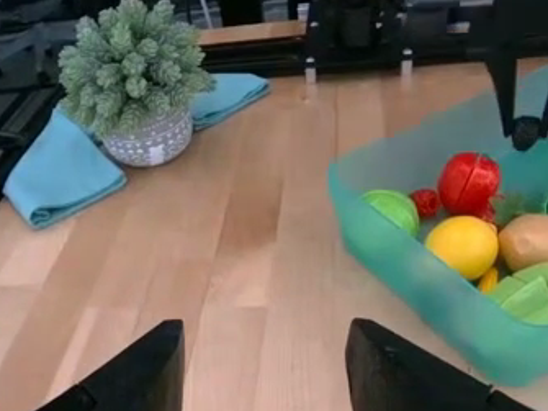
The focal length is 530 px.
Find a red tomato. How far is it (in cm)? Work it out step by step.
Position in the image: (467, 185)
Endpoints: (442, 171), (491, 196)
Apparent span = √((491 − 442)² + (196 − 171)²) = 55 px
Real span ≈ 3.9 cm
Distance from the camera = focal length × real span ÷ apparent span = 530 × 3.9 ÷ 55 = 37.6 cm
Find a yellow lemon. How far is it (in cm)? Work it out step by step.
Position in the image: (463, 238)
Endpoints: (441, 223), (492, 264)
Apparent span = √((492 − 441)² + (264 − 223)²) = 65 px
Real span ≈ 4.1 cm
Distance from the camera = focal length × real span ÷ apparent span = 530 × 4.1 ÷ 65 = 33.4 cm
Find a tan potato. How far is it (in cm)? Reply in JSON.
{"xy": [540, 238], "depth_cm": 33.5}
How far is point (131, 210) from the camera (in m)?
0.491
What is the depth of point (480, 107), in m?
0.419
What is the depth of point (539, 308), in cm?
29.6
